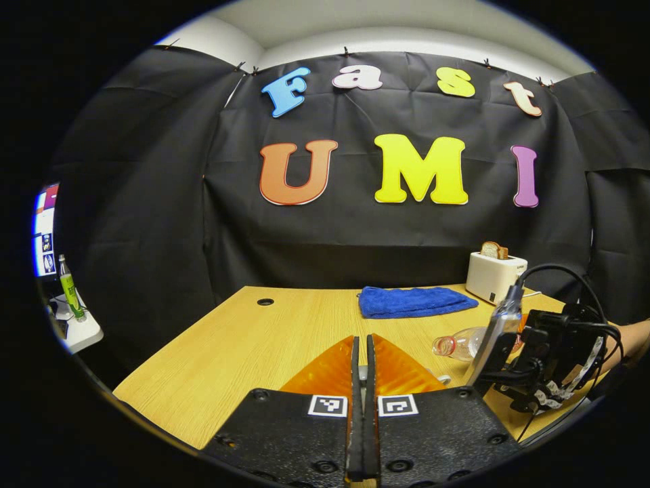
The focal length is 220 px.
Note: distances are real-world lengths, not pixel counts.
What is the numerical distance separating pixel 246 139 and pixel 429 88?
792 mm

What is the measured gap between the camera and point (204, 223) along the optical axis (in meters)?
0.786

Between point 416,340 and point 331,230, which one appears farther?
point 331,230

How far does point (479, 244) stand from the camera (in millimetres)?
600

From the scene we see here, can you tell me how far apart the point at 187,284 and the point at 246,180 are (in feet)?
1.628

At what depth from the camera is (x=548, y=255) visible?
51.8 cm

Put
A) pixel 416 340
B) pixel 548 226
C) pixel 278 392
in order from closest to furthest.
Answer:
pixel 278 392 < pixel 416 340 < pixel 548 226

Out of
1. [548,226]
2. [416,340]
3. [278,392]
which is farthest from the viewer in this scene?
[548,226]

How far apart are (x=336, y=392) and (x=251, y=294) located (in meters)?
0.658

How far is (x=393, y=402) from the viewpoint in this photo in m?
0.059

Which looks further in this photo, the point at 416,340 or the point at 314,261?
the point at 314,261

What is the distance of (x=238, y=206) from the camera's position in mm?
767

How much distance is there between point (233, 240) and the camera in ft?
2.621

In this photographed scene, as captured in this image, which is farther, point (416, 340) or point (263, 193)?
point (263, 193)

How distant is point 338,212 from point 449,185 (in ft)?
1.292

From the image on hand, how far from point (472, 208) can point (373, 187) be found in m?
0.353

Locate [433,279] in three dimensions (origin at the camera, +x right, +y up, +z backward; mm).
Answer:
(367, -140, -662)

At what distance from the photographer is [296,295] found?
667mm

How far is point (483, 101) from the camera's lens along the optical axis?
0.524 metres

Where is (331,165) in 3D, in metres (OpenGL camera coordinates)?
(0.014, 0.313, -0.714)

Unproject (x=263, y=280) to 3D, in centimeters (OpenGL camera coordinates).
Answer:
(-23.8, -15.4, -79.8)

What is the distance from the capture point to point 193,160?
706 millimetres

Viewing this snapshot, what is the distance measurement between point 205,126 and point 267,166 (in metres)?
0.410
